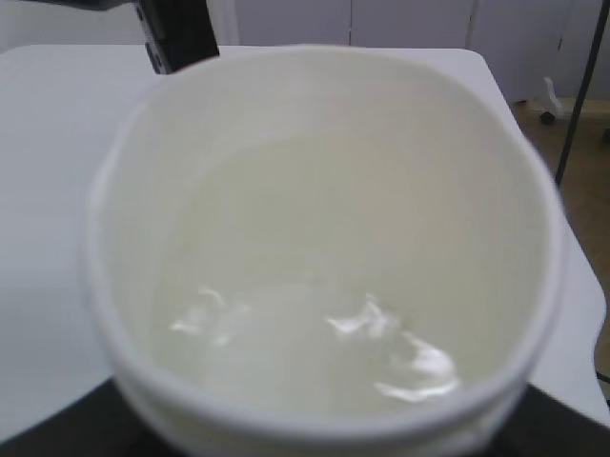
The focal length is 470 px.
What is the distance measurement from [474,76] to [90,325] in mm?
418

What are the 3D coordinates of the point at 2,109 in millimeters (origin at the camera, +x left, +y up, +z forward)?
(296, 101, 462)

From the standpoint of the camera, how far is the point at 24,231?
1.042 ft

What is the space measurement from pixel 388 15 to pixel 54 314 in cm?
121.5

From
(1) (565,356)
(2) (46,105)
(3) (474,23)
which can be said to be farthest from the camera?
(3) (474,23)

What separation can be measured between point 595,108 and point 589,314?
66.07 inches

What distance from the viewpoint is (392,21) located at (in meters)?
1.27

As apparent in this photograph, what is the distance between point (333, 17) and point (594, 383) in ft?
3.97

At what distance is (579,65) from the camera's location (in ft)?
4.75

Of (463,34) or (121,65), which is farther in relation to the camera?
(463,34)

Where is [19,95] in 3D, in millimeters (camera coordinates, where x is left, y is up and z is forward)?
(293, 121, 486)

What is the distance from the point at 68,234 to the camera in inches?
12.36

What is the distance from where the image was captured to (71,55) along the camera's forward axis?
0.57 m

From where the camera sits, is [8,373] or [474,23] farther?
[474,23]

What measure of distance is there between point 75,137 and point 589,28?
147.7 cm

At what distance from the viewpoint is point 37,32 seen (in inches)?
24.59

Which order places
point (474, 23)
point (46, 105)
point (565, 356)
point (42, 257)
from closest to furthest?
point (565, 356) → point (42, 257) → point (46, 105) → point (474, 23)

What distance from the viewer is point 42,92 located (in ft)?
1.61

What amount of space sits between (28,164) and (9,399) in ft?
0.73

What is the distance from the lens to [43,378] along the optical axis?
231 millimetres

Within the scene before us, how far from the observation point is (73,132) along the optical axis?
42.2 centimetres

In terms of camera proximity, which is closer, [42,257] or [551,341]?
[551,341]

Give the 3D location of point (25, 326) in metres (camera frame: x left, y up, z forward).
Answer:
(0.151, -0.061, 0.256)
